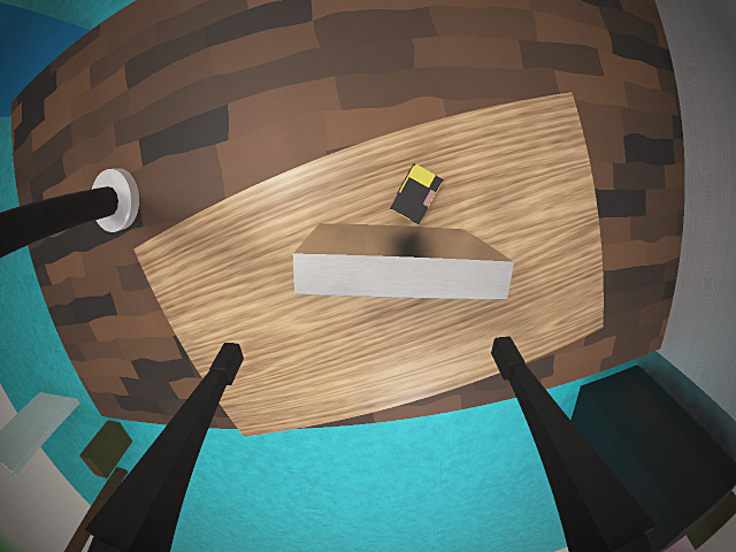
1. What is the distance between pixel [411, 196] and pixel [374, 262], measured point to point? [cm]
13.1 centimetres
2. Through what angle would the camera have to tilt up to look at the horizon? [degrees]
71 deg
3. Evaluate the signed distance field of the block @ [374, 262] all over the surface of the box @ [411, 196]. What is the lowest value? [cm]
0.5 centimetres
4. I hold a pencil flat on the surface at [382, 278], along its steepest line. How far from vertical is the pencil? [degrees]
90 deg
